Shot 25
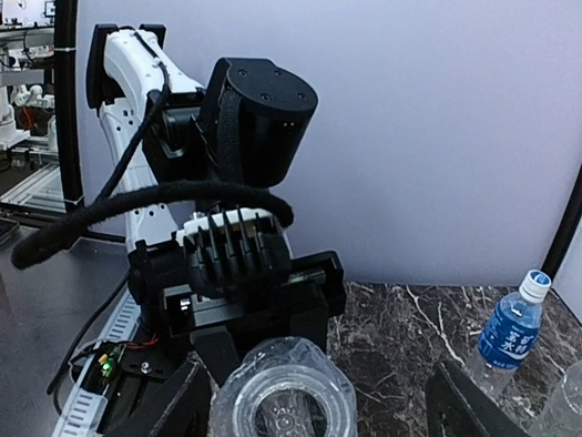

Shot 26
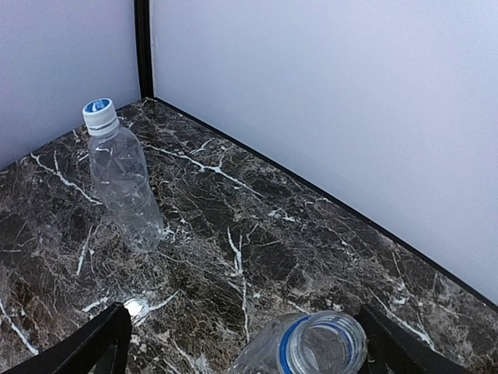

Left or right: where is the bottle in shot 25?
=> right
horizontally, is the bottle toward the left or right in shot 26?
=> left
